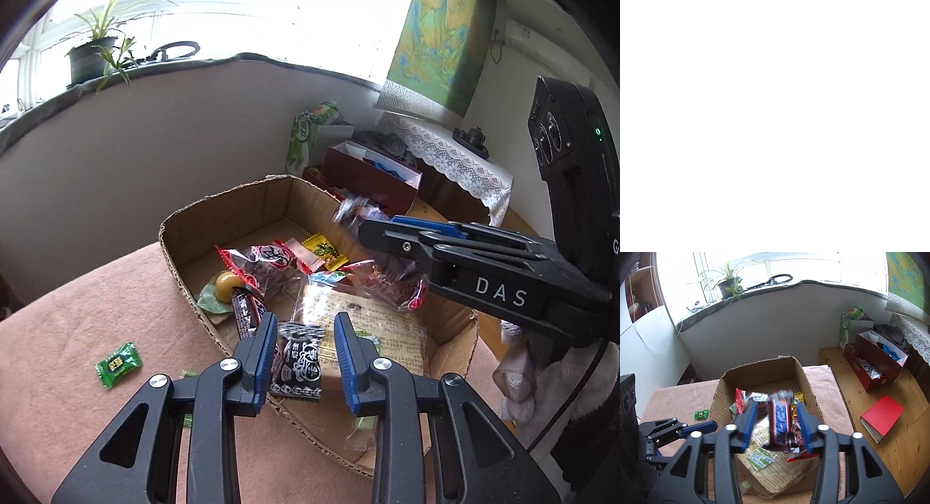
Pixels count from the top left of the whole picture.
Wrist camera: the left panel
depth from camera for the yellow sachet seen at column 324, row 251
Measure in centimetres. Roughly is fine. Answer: Roughly 26 centimetres.
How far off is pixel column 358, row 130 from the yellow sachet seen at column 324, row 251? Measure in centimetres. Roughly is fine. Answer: About 95 centimetres, straight-line.
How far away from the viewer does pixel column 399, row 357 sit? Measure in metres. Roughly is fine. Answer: Close to 0.16 metres.
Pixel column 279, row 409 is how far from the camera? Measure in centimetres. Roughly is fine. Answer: Roughly 10 centimetres.
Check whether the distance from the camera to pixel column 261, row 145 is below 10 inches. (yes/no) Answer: No.
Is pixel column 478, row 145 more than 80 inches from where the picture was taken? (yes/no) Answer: No.
